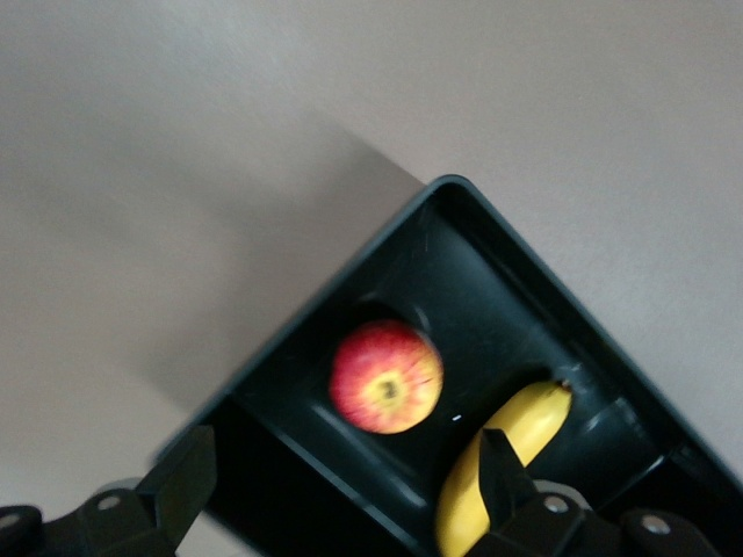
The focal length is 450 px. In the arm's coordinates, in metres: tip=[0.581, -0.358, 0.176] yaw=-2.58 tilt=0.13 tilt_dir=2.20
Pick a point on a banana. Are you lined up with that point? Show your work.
Banana: at (535, 412)
Going straight down, the gripper lands at: (357, 337)
Error right in the picture ≈ 0.126 m
Error up in the picture ≈ -0.066 m
Picture right, in the arm's axes = (cos(yaw), sin(yaw)) = (cos(-2.58), sin(-2.58)) = (-0.846, -0.533)
Picture up, in the arm's axes = (-sin(yaw), cos(yaw)) = (0.533, -0.846)
Move = error right × picture right + error up × picture up = 0.126 × (-0.846, -0.533) + (-0.066) × (0.533, -0.846) = (-0.142, -0.011) m
Goal = tip + move = (0.581, -0.358) + (-0.142, -0.011) = (0.439, -0.369) m
Distance to move = √((-0.142)² + (-0.011)²) = 0.142 m
Lined up (within 0.02 m)? 0.142 ≥ 0.02, so no
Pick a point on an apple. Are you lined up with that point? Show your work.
Apple: at (388, 370)
Going straight down, the gripper lands at: (357, 337)
Error right in the picture ≈ 0.019 m
Error up in the picture ≈ -0.017 m
Picture right, in the arm's axes = (cos(yaw), sin(yaw)) = (cos(-2.58), sin(-2.58)) = (-0.846, -0.533)
Picture up, in the arm's axes = (-sin(yaw), cos(yaw)) = (0.533, -0.846)
Move = error right × picture right + error up × picture up = 0.019 × (-0.846, -0.533) + (-0.017) × (0.533, -0.846) = (-0.025, 0.004) m
Goal = tip + move = (0.581, -0.358) + (-0.025, 0.004) = (0.556, -0.354) m
Distance to move = √((-0.025)² + 0.004²) = 0.025 m
Lined up (within 0.02 m)? 0.025 ≥ 0.02, so no
